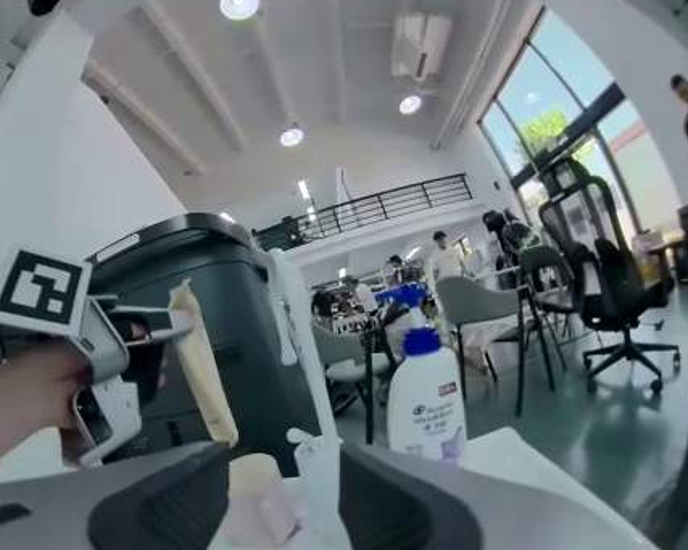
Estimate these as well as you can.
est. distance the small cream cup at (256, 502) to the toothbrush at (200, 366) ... 160 mm
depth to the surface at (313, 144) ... 5737 mm
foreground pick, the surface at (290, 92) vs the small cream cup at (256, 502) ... The small cream cup at (256, 502)
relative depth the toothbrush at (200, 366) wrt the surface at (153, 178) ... -2046 mm
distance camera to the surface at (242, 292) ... 516 mm
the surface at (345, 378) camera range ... 1153 mm
